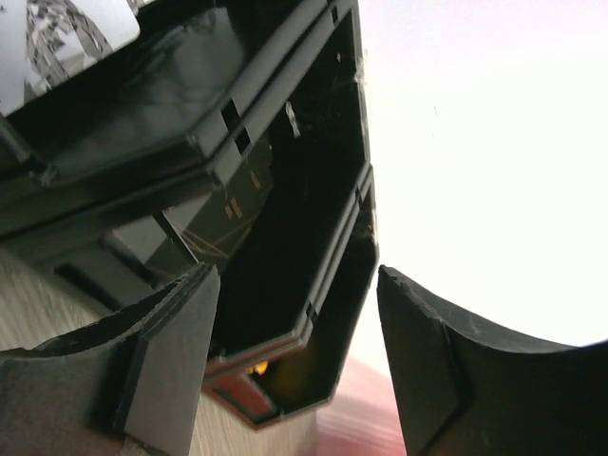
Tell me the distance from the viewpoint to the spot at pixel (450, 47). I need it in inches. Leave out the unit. 12.8
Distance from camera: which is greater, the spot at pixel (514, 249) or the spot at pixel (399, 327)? spot at pixel (514, 249)
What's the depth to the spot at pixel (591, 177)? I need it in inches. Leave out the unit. 12.7
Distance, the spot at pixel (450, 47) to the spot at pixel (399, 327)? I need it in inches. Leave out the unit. 11.7
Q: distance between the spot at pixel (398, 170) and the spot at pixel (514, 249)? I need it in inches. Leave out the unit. 5.5
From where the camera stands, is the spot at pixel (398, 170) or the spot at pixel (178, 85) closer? spot at pixel (178, 85)
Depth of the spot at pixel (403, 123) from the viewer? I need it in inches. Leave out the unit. 14.4
